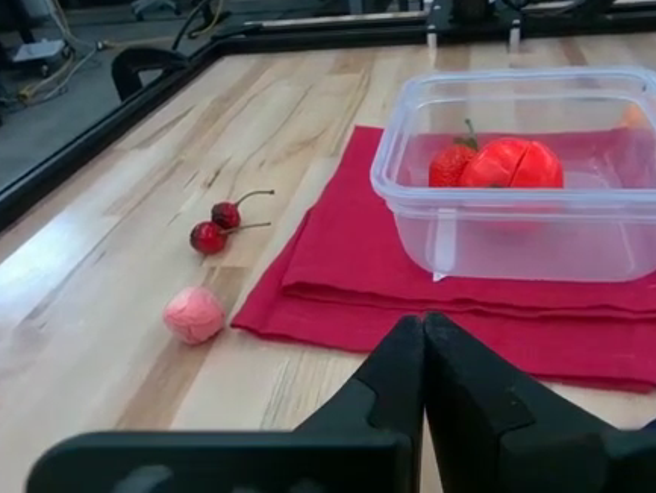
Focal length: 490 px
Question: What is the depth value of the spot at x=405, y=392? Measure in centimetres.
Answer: 6.8

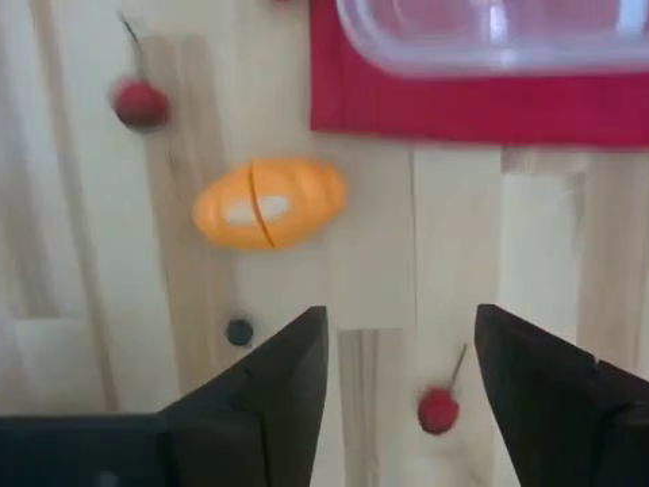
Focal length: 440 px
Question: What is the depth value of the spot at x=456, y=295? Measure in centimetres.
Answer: 22.5

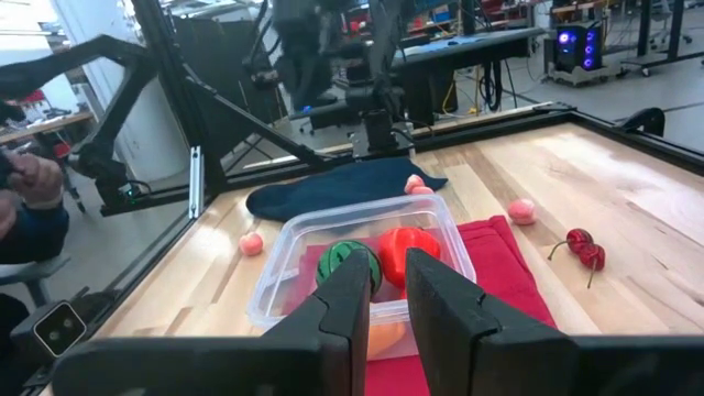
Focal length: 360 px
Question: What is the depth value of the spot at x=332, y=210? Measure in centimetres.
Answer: 39.2

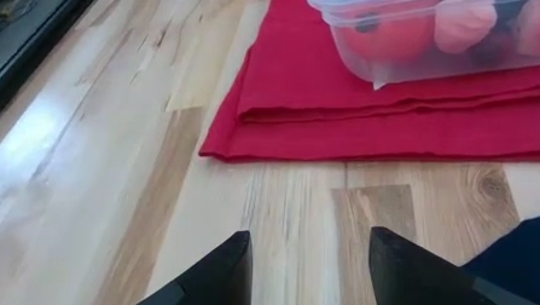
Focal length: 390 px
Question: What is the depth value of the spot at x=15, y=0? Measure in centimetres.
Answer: 327.9

